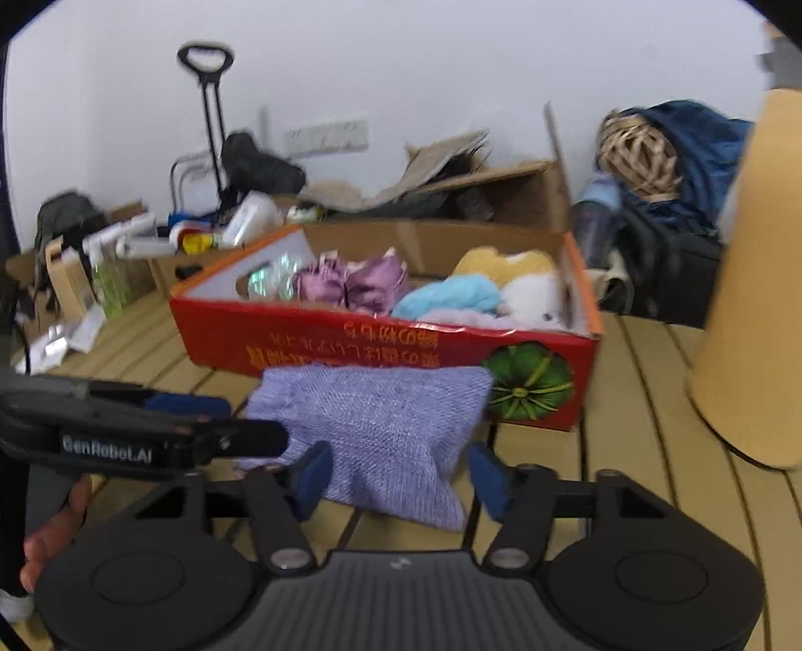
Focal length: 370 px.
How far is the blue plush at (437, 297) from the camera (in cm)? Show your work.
Actual size: about 7.7 cm
Edge pixels: (400, 301), (500, 292)
Size in pixels = sqrt((500 - 400)^2 + (301 - 292)^2) = 100 px
Distance = focal length * actual size / size in pixels = 370 * 7.7 / 100 = 28.5 cm
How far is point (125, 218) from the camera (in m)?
1.12
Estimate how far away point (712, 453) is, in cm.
18.1
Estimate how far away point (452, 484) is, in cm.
19.2
